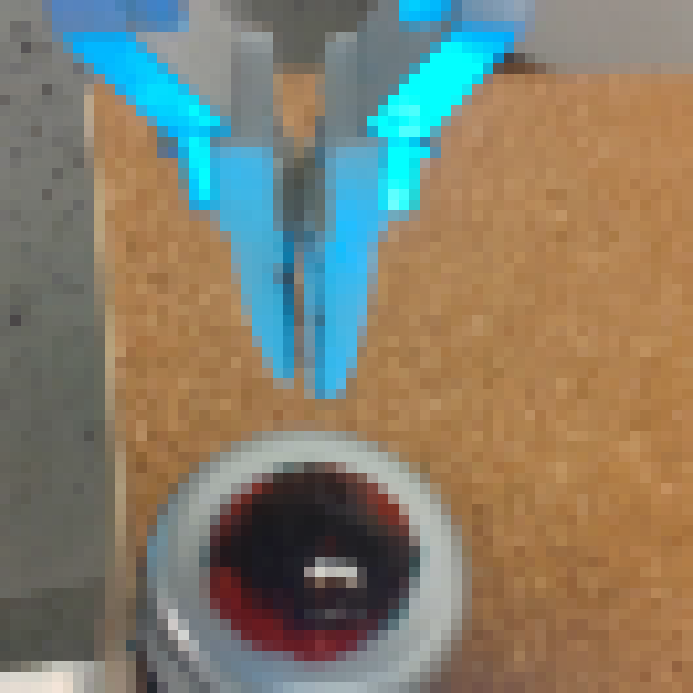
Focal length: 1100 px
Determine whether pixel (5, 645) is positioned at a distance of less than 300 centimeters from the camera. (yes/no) yes
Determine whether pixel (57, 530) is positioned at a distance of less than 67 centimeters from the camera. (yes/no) no
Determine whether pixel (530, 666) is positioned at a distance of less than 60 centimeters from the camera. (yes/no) yes
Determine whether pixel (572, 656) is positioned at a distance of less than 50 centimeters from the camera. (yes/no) yes
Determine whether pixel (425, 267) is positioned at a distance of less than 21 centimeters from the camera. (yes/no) no
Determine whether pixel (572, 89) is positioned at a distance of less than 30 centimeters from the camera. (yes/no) no
